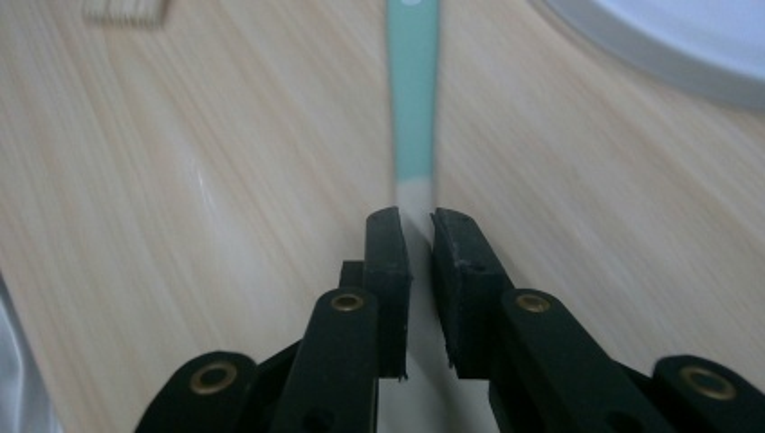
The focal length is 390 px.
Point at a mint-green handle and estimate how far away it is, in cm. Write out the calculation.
Pixel: (405, 51)
Endpoints: (392, 90), (433, 90)
Apparent size = 433 - 392 = 41 px
True size: about 1.4 cm
Depth = focal length * true size / apparent size = 390 * 1.4 / 41 = 13.3 cm
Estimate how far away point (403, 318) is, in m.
0.074
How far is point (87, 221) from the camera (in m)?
0.125
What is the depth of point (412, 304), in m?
0.093
